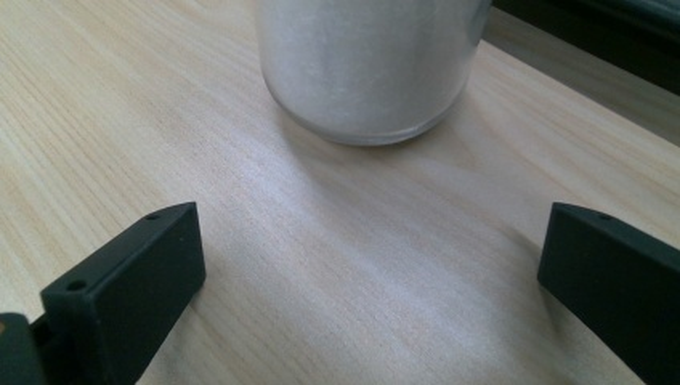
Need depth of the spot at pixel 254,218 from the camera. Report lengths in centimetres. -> 13.5 centimetres
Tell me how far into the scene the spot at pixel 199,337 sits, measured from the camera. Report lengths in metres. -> 0.110 metres
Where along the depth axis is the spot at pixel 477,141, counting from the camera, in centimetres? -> 15.3 centimetres
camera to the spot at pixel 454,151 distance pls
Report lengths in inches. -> 5.9 inches
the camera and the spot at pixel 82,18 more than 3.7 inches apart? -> yes
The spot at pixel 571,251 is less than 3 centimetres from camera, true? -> no
